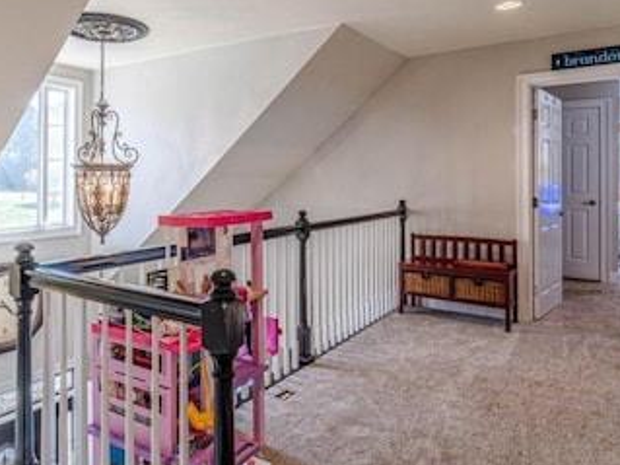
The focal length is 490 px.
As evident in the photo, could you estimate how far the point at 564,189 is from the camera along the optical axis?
21.3 ft

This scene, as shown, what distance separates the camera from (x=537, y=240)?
4644 millimetres

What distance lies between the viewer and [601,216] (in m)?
6.28

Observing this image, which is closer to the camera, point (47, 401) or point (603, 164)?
point (47, 401)

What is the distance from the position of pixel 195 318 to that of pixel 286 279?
2.17 m

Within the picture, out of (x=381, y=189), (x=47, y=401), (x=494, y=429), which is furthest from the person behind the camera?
(x=381, y=189)

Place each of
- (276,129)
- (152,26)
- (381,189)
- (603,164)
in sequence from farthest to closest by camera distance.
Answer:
(603,164), (381,189), (276,129), (152,26)

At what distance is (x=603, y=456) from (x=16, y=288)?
8.62ft

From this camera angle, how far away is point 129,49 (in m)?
4.02

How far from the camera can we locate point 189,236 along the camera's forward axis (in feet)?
6.27

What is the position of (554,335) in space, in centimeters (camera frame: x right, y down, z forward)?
(187, 77, 427)

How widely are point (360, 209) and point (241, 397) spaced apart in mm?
2745

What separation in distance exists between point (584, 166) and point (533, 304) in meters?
2.61

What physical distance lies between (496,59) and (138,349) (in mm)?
4108

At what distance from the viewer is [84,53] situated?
4173 millimetres

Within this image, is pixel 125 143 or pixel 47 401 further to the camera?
pixel 125 143

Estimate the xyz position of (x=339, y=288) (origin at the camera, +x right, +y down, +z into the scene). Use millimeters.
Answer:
(190, 414, 3940)

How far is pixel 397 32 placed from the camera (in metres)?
3.91

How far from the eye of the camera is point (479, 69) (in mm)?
4573

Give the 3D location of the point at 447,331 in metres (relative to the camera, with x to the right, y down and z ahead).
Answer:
(1.07, 0.77, 4.30)

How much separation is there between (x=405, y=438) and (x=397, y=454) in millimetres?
150

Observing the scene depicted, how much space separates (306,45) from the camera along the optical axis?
3658mm

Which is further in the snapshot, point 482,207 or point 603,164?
point 603,164
